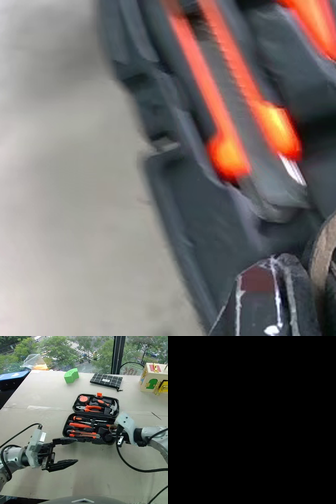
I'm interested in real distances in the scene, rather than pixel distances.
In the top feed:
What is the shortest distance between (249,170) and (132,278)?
62mm

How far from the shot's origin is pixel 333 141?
177 millimetres

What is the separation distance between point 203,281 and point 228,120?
6.1 centimetres

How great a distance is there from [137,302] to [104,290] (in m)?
0.014

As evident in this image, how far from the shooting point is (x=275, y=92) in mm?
188

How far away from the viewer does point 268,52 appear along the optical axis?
7.64 inches

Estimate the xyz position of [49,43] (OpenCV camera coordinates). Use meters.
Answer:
(-0.055, -0.059, 0.258)

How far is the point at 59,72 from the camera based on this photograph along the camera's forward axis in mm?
248

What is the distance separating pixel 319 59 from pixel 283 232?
2.71 inches

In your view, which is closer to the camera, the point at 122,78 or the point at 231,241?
the point at 231,241

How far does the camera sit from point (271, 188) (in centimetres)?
17.0

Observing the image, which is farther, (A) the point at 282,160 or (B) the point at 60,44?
(B) the point at 60,44

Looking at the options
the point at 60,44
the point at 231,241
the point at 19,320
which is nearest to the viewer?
the point at 231,241

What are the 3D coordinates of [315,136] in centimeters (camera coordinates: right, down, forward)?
(5.5, -1.2, 18.1)

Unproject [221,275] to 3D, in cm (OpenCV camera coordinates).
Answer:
(1.7, 3.5, 15.7)

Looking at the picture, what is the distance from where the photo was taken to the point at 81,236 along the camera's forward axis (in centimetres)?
20.5

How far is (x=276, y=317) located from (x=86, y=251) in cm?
14.4

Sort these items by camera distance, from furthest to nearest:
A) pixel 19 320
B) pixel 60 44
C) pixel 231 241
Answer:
pixel 60 44 → pixel 19 320 → pixel 231 241

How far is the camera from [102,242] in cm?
20.2

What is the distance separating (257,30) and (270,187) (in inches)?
2.71

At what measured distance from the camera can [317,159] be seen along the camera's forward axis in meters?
0.174

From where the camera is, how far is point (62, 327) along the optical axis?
0.621 feet
